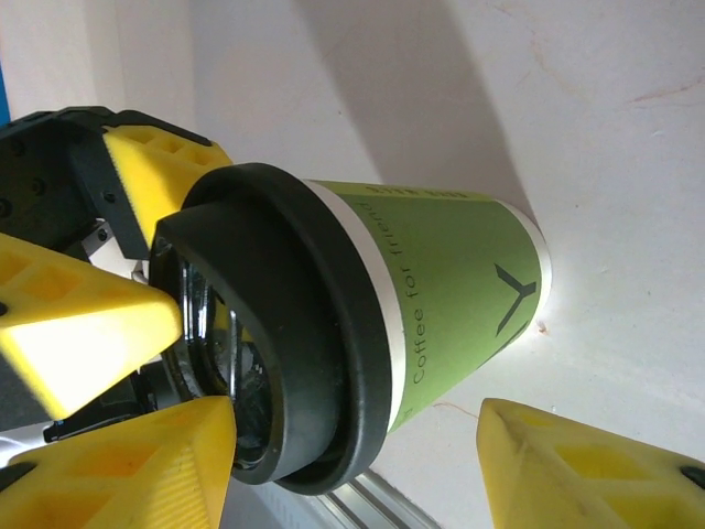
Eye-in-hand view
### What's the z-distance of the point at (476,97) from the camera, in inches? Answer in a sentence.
Measured from the camera, the point at (476,97) is 7.0 inches away.

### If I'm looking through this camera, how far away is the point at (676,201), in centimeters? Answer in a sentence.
In this image, the depth of the point at (676,201) is roughly 13.0 centimeters.

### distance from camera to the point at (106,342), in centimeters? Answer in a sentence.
Relative to the camera, the point at (106,342) sits at a depth of 10.8 centimeters.

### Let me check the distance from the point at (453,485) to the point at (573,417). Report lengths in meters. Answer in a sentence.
In the real scene, the point at (453,485) and the point at (573,417) are separated by 0.084 meters, point to point.

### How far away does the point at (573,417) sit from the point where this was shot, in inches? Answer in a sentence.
Relative to the camera, the point at (573,417) sits at a depth of 6.5 inches.

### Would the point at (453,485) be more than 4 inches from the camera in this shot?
Yes.

